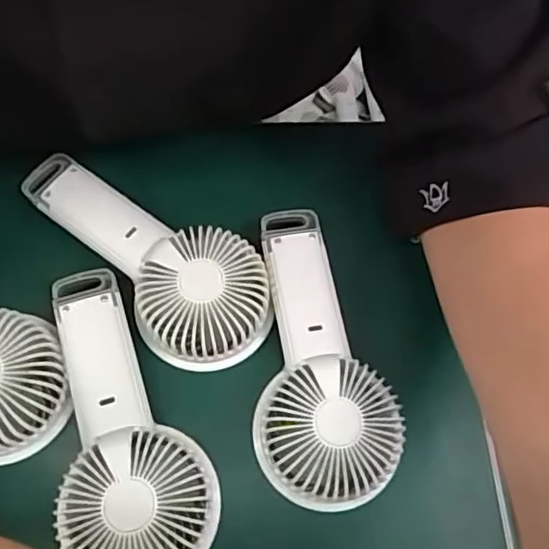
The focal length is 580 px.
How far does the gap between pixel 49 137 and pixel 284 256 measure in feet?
0.527

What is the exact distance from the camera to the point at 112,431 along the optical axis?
321 mm

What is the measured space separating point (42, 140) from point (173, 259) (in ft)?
0.352

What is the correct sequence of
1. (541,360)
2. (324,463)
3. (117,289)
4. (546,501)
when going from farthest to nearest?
(117,289) > (324,463) > (541,360) > (546,501)

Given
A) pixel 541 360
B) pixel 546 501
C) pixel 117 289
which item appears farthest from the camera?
pixel 117 289

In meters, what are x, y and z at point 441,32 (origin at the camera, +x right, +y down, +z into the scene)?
(0.078, -0.114, 0.273)

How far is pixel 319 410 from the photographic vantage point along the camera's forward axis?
0.330 m

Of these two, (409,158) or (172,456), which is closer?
(172,456)

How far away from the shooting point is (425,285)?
38.8cm

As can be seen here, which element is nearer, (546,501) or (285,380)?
(546,501)

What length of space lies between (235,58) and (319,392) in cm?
19.1

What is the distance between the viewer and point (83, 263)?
0.414 metres

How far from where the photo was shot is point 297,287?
1.190 ft

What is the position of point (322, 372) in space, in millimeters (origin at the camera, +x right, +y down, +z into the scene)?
(28, 57, 338)

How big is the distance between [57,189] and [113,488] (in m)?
0.190

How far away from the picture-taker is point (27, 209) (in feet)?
1.346

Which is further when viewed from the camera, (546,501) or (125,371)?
(125,371)

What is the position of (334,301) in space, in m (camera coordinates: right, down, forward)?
(0.038, 0.017, 0.366)

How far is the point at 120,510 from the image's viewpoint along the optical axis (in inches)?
11.89

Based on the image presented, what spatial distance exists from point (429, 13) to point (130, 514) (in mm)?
288

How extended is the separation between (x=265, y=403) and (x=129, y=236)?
0.135 m

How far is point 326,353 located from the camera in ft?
1.141

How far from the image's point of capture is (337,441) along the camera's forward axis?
325 millimetres
